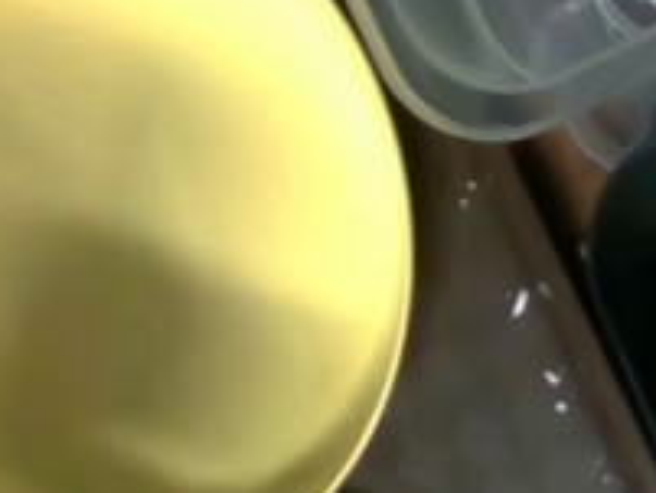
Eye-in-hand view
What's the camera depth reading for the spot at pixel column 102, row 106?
0.312m

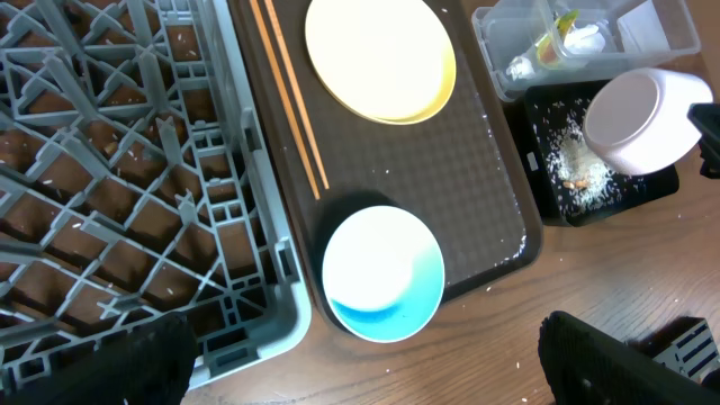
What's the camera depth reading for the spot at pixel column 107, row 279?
0.282m

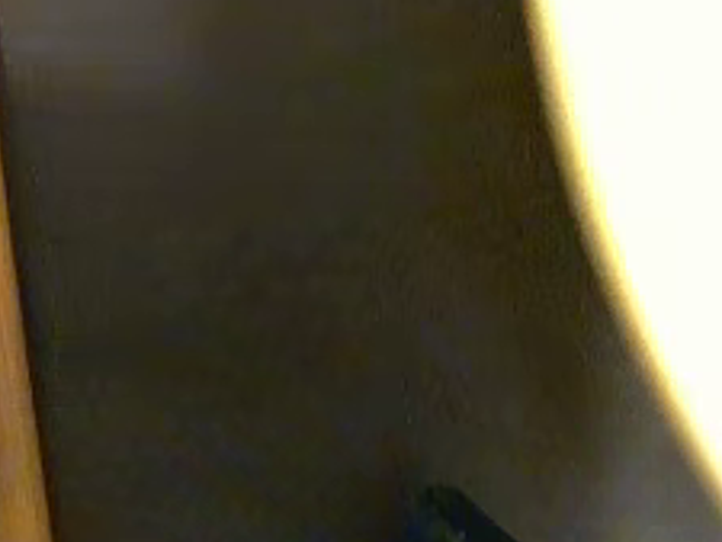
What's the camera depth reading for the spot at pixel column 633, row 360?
0.102m

